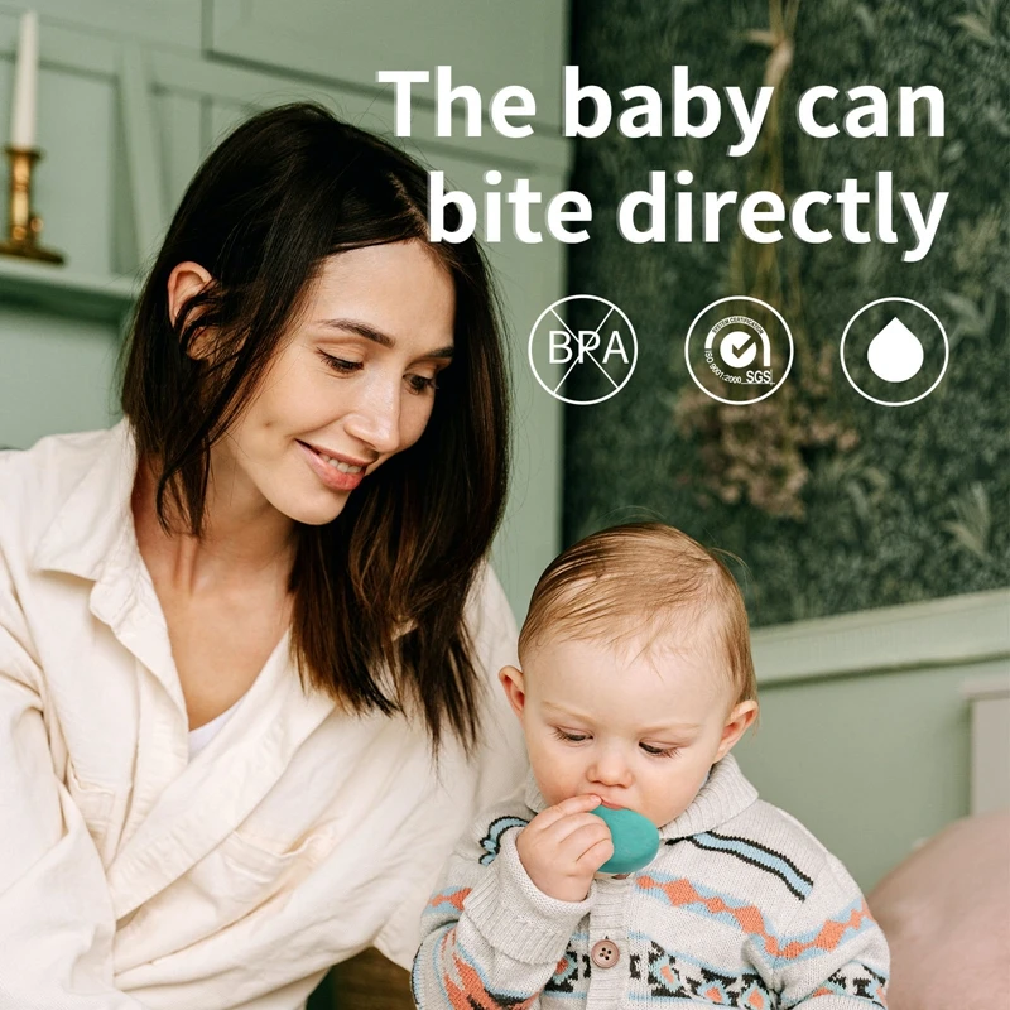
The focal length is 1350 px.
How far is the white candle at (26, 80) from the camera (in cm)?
221.5
